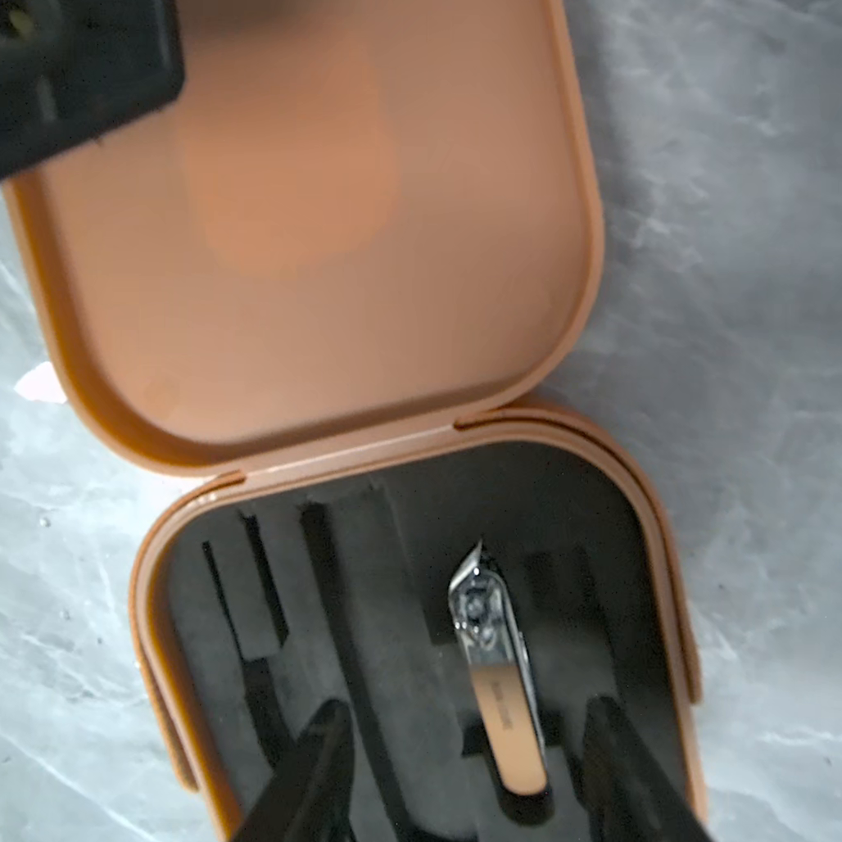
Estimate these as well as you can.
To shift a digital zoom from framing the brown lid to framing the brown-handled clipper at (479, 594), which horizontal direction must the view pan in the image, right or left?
Right.
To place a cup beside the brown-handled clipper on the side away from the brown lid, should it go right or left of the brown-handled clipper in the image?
Right.
